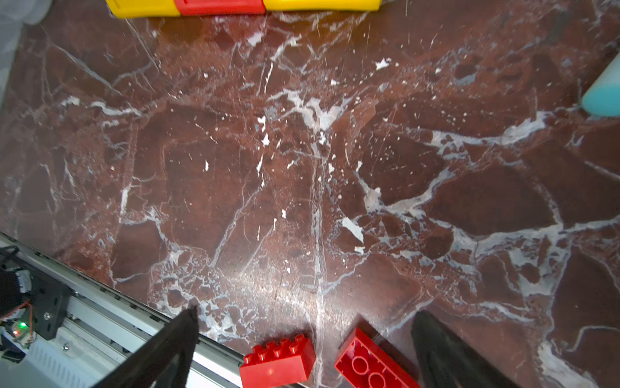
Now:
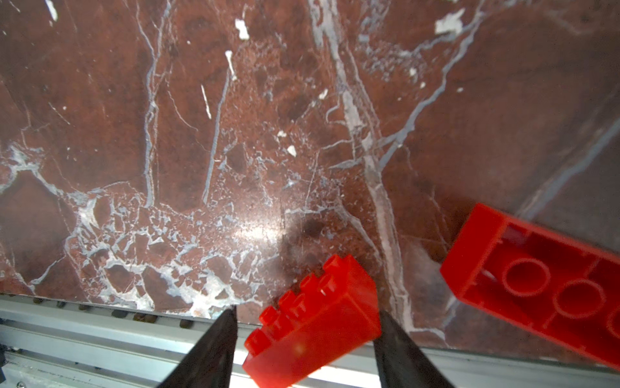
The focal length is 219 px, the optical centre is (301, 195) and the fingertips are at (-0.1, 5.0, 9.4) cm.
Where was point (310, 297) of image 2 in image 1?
[284, 349]
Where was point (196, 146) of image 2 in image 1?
[246, 249]
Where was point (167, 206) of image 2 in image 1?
[220, 270]
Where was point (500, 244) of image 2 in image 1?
[355, 347]
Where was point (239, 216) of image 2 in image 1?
[254, 290]
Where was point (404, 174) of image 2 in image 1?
[332, 301]
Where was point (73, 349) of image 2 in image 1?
[113, 329]
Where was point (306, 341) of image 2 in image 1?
[274, 369]
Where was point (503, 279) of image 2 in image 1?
[352, 364]
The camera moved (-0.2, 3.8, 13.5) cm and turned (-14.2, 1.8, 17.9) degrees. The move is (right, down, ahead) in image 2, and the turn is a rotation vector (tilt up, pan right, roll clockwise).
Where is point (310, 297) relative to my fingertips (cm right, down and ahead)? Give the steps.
In image 1: (284, 349)
Lens distortion: small, but non-square pixels can throw off triangulation
Estimated depth ≈ 9.1 cm
Right of the camera ≈ 0.4 cm
Down from the camera ≈ 4.0 cm
From the fingertips = (right, down, depth) − fingertips = (0.4, 4.0, 9.1) − (-0.1, 5.0, 9.4) = (0.5, -1.0, -0.3) cm
If I closed now, would that point be between the fingertips? maybe
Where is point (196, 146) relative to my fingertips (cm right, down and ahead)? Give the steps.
In image 1: (246, 249)
Lens distortion: small, but non-square pixels can throw off triangulation
Estimated depth ≈ 11.8 cm
Right of the camera ≈ -5.7 cm
Down from the camera ≈ -2.4 cm
From the fingertips = (right, down, depth) − fingertips = (-5.7, -2.4, 11.8) − (-0.1, 5.0, 9.4) = (-5.6, -7.4, 2.4) cm
If I closed now, would that point be between the fingertips? no
